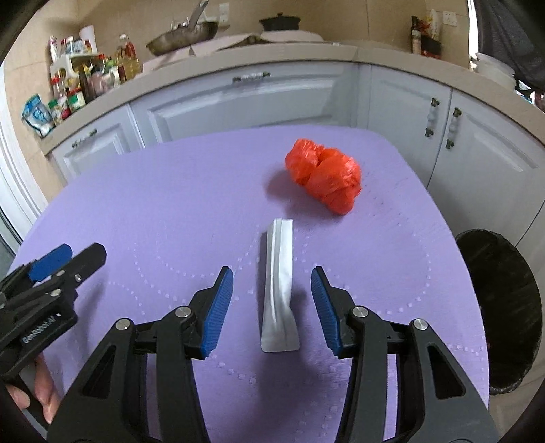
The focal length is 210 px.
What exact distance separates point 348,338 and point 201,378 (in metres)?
0.09

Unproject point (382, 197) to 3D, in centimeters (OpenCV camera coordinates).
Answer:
(11.1, -2.3, 19.1)

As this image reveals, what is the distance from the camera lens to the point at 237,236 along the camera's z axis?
17.4 centimetres

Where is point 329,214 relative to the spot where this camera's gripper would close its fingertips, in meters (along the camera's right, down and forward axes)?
(0.048, -0.041, 0.050)

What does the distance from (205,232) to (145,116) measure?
1.904ft

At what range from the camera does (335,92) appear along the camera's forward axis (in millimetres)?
644

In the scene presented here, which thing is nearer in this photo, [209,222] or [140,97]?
[209,222]

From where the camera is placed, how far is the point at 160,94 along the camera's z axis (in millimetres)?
484

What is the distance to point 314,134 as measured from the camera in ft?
1.02

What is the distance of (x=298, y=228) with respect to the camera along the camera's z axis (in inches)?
6.73

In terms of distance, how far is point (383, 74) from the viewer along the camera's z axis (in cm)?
49.6

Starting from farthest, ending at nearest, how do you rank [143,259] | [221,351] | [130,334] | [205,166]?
[205,166]
[143,259]
[221,351]
[130,334]

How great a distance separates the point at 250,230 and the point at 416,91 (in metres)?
0.62

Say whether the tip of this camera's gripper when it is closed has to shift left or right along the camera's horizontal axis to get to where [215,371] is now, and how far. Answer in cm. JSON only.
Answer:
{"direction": "left", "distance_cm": 3.5}

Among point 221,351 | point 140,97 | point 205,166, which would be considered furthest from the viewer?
point 140,97

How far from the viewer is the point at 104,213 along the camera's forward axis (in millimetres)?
227

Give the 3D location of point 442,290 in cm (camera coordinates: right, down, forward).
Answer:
(12.7, 5.3, 11.3)

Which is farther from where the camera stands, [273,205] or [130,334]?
[273,205]

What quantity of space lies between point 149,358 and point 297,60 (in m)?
0.76

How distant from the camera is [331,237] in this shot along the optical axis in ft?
0.53

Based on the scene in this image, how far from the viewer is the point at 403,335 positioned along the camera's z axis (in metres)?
0.06

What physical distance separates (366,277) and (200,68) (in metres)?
0.64

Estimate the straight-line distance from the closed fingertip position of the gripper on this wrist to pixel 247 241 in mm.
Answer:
50

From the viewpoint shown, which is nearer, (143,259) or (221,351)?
(221,351)

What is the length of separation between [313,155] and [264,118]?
0.56 m

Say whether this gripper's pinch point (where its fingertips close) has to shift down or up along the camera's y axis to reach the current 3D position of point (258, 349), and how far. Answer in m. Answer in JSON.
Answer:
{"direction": "down", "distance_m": 0.041}

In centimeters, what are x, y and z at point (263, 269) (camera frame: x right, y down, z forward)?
(-0.7, 3.5, 14.9)
